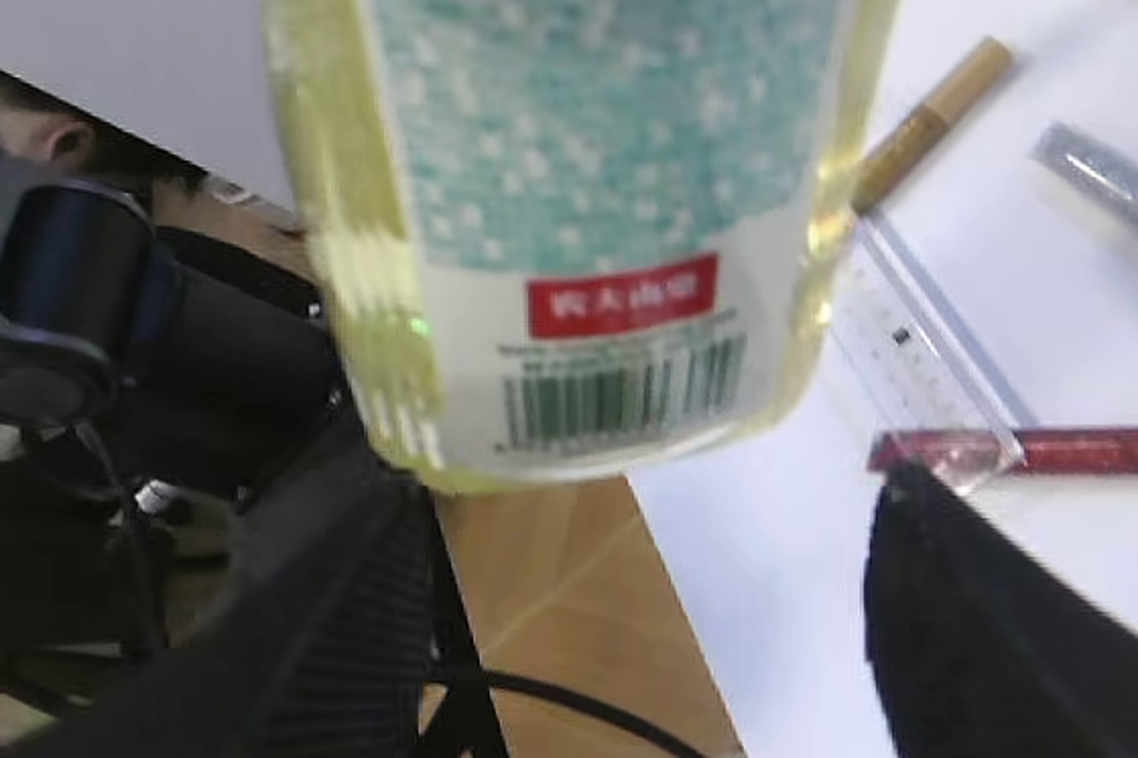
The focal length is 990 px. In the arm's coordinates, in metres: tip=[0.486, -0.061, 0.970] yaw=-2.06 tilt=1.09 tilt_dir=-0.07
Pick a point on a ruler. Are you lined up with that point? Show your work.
Ruler: pixel (925, 354)
Spot straight below the gripper: (1111, 677)
Offset right in the picture ≈ -0.037 m
Offset up in the picture ≈ 0.107 m
Picture right, in the arm's axes = (cos(yaw), sin(yaw)) = (cos(-2.06), sin(-2.06)) = (-0.470, -0.883)
Picture up, in the arm's axes = (-sin(yaw), cos(yaw)) = (0.883, -0.470)
Move = offset right × picture right + offset up × picture up = -0.037 × (-0.470, -0.883) + 0.107 × (0.883, -0.470) = (0.112, -0.018) m
Goal = tip + move = (0.486, -0.061) + (0.112, -0.018) = (0.598, -0.079) m
Length of the move = √(0.112² + (-0.018)²) = 0.113 m
Lined up (within 0.02 m)? 0.113 ≥ 0.02, so no
